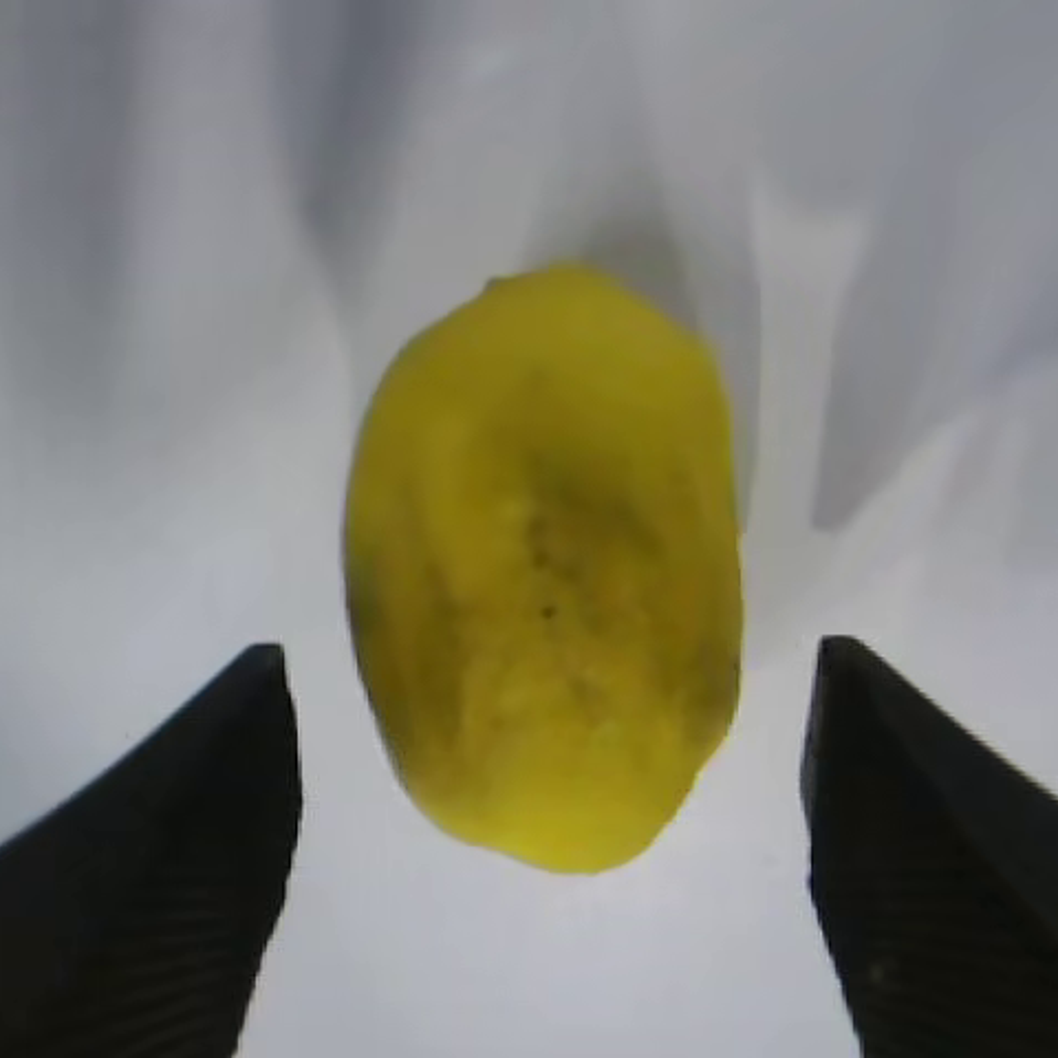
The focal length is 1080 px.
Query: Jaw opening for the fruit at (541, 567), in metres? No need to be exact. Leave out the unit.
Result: 0.04
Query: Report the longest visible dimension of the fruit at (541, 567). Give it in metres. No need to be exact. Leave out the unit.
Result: 0.07
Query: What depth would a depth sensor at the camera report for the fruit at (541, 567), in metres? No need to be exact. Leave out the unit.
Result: 0.11
